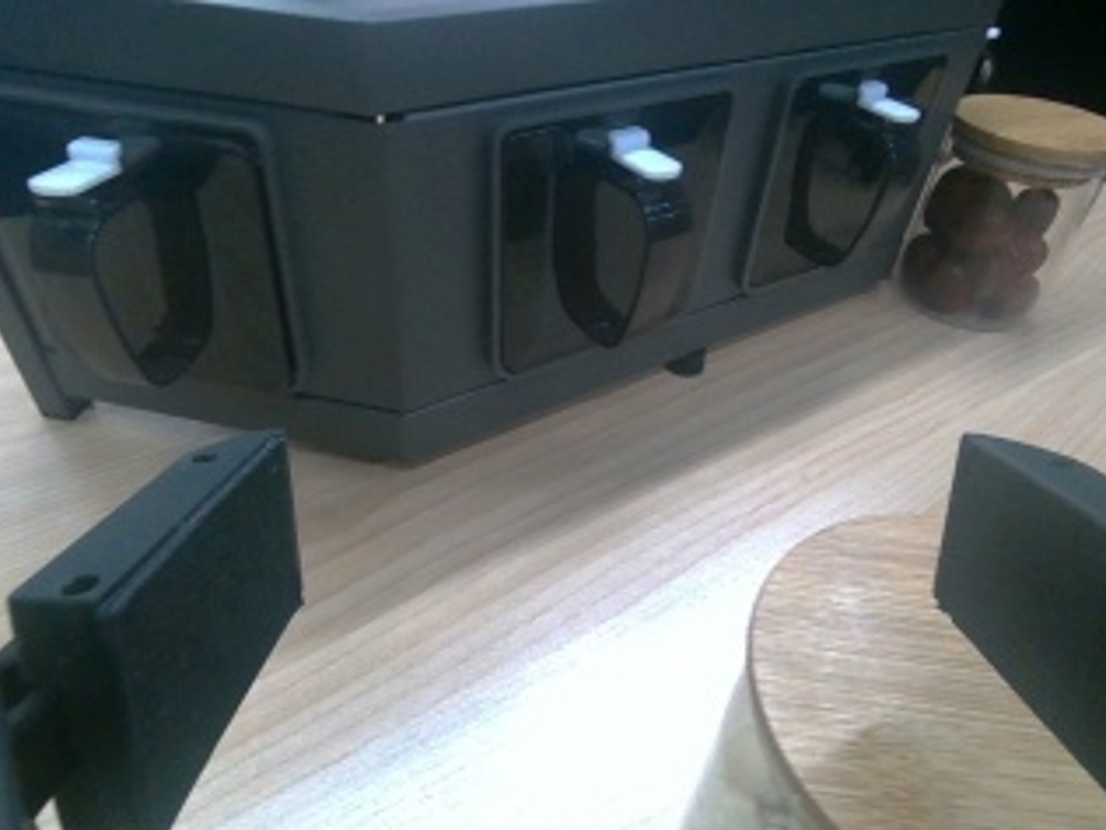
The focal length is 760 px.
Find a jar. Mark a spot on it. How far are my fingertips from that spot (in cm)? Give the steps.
Where the fingertips would meet: pixel (616, 471), depth ≈ 11.4 cm
Jar: pixel (1034, 152), depth ≈ 23.7 cm
Forward = object depth - fingertip depth = 23.7 - 11.4 = 12.3 cm
Right of the fingertips ≈ 14.2 cm
Down from the fingertips ≈ -9.2 cm
Straight-line distance = √(forward² + right² + down²) = √(12.3² + 14.2² + (-9.2)²) = 20.9 cm
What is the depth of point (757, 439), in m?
0.213
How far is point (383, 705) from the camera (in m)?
0.146
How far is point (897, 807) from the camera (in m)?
0.070
